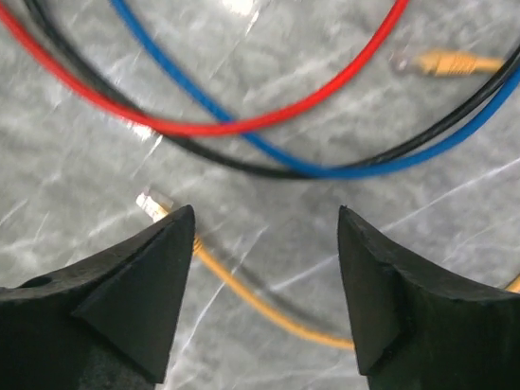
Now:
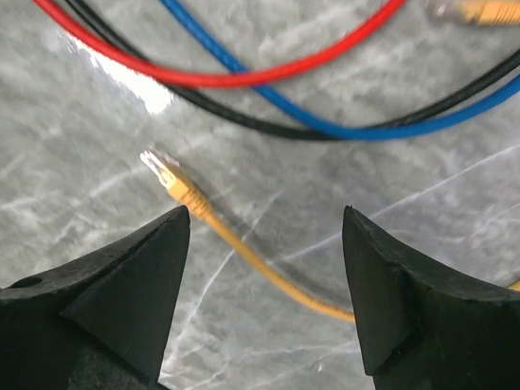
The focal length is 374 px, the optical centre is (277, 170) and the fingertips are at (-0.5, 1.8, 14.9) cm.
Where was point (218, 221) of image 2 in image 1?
[209, 255]
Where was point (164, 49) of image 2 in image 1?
[157, 102]
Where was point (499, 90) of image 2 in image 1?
[459, 130]
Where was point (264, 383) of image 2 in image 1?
out of view
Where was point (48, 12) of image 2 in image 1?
[52, 71]
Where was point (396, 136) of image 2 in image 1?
[370, 174]
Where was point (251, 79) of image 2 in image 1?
[238, 126]
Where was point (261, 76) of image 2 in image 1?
[248, 123]
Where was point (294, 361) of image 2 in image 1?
[283, 387]
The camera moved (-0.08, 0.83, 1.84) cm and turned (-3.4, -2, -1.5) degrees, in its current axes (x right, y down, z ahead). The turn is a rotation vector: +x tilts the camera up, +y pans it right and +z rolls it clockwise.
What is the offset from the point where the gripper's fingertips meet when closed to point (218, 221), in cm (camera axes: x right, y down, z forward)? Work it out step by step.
Match in image 1: (209, 255)
Lens distortion: small
With the camera's turn undone = (209, 255) rotated by (3.4, 2, 1.5) degrees = (221, 230)
Parallax in y = 230 - 221 = 9 px, too small to triangulate
Estimated depth ~ 19.8 cm
Right of the camera = (x - centre x) * depth / focal length = (218 - 277) * 19.8 / 374 = -3.1 cm
Down from the camera = (y - centre y) * depth / focal length = (221 - 170) * 19.8 / 374 = 2.7 cm
Offset = (right, down, depth) - fingertips = (-3.1, 2.7, 19.8) - (-0.5, 1.8, 14.9) = (-2.6, 0.9, 4.9) cm
Between the fingers? no
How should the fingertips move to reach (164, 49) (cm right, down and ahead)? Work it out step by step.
Match in image 1: (157, 102)
Lens distortion: small
With the camera's turn undone = (157, 102) rotated by (3.4, 2, 1.5) degrees = (172, 77)
Parallax in y = 77 - 49 = 28 px
Pixels from centre = 77 - 170 = -93 px
Depth = (focal length * move down - pixels from centre * move ahead) / parallax = (374 * 0.83 - (-93) * 1.84) / 28 = (310.42 - (-171.12)) / 28 = 481.54 / 28 = 17.2 cm
Right of the camera = (x - centre x) * depth / focal length = (164 - 277) * 17.2 / 374 = -5.2 cm
Down from the camera = (y - centre y) * depth / focal length = (49 - 170) * 17.2 / 374 = -5.6 cm
Offset = (right, down, depth) - fingertips = (-5.2, -5.6, 17.2) - (-0.5, 1.8, 14.9) = (-4.7, -7.4, 2.3) cm
Between the fingers? no
